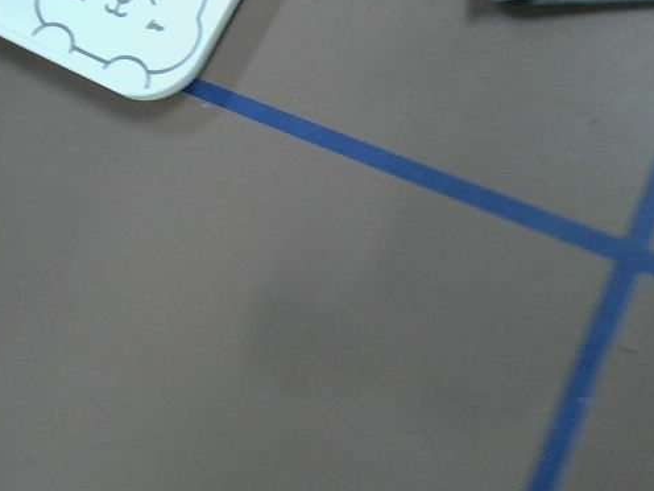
How far is the surface at (443, 127) to the surface at (193, 433)? Roughly is fine. Write numbers in words.
Eighteen centimetres.
camera to the surface at (472, 226) distance pls
Roughly is fine. Write numbers in words.
Twenty-seven centimetres.
Based on this photo, what's the distance between the surface at (472, 226) and the surface at (133, 91)? Roughly is fine. Write numbers in words.
Nineteen centimetres.
How far off is the surface at (369, 177) from whoever took this picture? Roughly is fine. Write numbers in words.
Twenty-nine centimetres.
